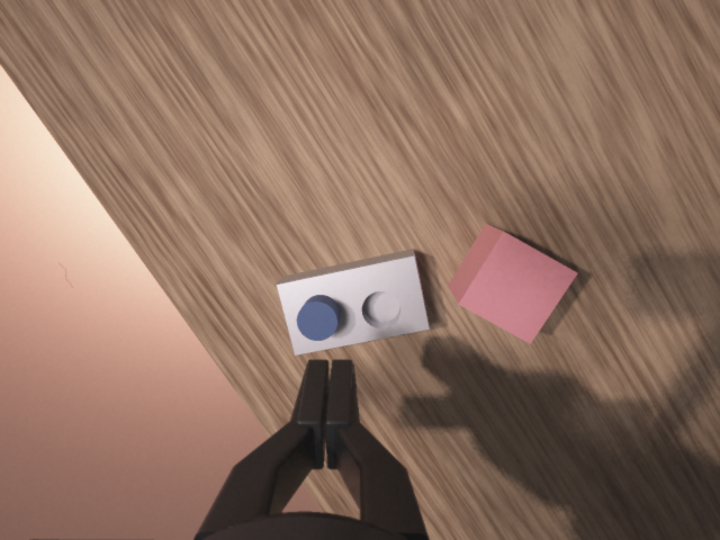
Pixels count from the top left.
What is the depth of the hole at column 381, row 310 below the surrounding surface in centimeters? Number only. 1
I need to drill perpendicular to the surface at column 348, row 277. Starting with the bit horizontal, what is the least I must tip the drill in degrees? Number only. 90
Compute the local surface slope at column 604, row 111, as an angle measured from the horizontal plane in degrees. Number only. 0
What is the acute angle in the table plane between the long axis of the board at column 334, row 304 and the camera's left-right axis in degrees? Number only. 13
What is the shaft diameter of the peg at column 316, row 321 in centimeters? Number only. 2
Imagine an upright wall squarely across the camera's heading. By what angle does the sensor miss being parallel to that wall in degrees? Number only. 79
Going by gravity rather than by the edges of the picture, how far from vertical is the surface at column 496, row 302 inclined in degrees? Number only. 90
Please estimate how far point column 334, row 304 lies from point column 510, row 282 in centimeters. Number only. 8
